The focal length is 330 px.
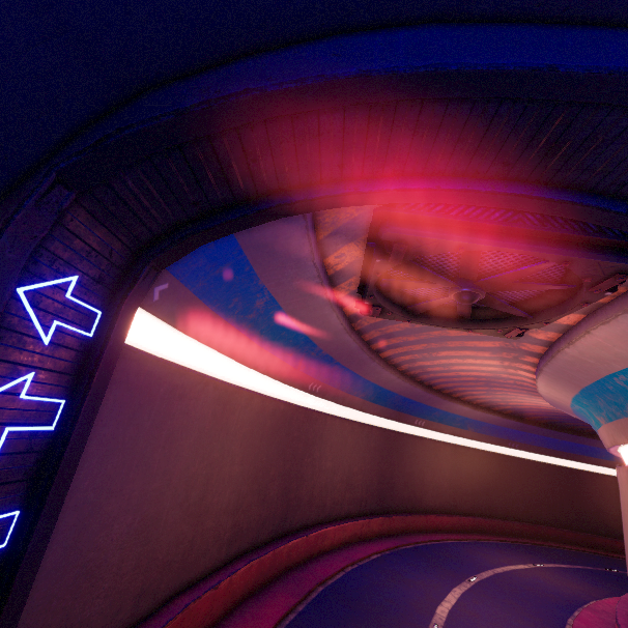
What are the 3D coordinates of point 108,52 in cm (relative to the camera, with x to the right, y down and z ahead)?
(-220, -279, 356)

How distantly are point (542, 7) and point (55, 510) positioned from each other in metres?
9.21

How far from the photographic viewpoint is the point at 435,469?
103 feet

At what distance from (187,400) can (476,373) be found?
19122mm

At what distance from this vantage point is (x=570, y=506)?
120 ft

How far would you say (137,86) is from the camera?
397 cm

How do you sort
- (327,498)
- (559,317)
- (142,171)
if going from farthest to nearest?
(327,498) > (559,317) > (142,171)

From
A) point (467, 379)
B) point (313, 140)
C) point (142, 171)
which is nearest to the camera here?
point (142, 171)

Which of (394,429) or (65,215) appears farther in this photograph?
(394,429)

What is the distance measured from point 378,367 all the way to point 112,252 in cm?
1725

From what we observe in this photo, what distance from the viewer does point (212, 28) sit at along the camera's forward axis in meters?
3.79

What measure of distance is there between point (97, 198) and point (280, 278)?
206 inches

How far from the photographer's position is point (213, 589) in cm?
1085

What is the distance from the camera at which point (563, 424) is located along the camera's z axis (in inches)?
1370

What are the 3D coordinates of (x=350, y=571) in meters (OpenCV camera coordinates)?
(1.98, 13.78, 17.74)

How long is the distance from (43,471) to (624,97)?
9053 millimetres

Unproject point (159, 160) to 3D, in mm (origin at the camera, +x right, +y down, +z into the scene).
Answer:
(-2159, -2147, 4639)

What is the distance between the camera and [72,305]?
4781 millimetres

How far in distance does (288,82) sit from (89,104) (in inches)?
90.0

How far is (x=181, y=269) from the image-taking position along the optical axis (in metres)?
7.07

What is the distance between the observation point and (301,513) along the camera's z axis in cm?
1822

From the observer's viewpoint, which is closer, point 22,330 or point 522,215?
point 22,330

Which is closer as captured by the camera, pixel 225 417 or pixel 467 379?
pixel 225 417
